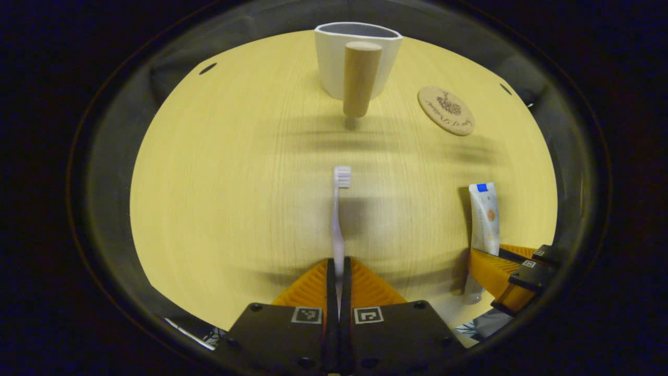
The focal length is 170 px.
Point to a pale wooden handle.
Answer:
(360,78)

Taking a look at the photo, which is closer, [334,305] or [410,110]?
[334,305]

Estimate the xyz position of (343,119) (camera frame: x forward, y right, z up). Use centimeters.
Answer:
(16.4, 1.0, 8.6)

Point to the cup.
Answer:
(357,57)

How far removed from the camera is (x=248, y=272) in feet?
0.447

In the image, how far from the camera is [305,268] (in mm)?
138

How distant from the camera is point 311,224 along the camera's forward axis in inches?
5.75

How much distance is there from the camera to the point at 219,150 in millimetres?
162

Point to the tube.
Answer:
(484,219)

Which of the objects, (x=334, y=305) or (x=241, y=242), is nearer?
(x=334, y=305)

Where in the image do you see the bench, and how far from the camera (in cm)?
[235,183], 15.4 cm

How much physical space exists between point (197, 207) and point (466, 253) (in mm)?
329

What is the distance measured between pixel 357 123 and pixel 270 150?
9.8cm

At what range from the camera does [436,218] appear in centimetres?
14.4

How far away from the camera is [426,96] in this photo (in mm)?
168

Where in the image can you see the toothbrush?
(338, 245)

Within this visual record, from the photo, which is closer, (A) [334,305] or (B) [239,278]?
(A) [334,305]

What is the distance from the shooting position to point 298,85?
0.574ft

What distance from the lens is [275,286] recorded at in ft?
0.439

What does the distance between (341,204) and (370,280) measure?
78 millimetres

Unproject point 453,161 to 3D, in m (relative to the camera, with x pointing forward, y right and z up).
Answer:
(0.154, 0.140, 0.038)

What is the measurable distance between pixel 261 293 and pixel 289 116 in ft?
0.740
